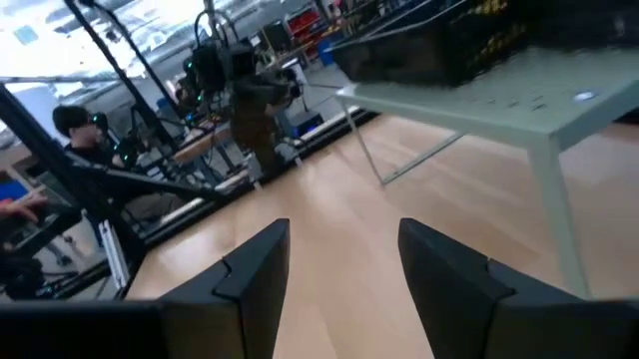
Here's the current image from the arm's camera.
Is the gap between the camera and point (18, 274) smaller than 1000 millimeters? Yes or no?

yes

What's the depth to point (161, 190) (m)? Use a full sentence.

Point (161, 190) is at a depth of 0.699 meters.

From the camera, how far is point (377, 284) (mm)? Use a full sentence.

Point (377, 284) appears at a camera distance of 321 millimeters.

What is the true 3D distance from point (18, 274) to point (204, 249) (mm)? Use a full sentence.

The direct distance between point (18, 274) and point (204, 249) works out to 440 millimeters.

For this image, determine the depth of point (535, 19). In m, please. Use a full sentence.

From the lens, point (535, 19) is about 0.205 meters away.

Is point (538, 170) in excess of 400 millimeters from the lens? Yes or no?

no

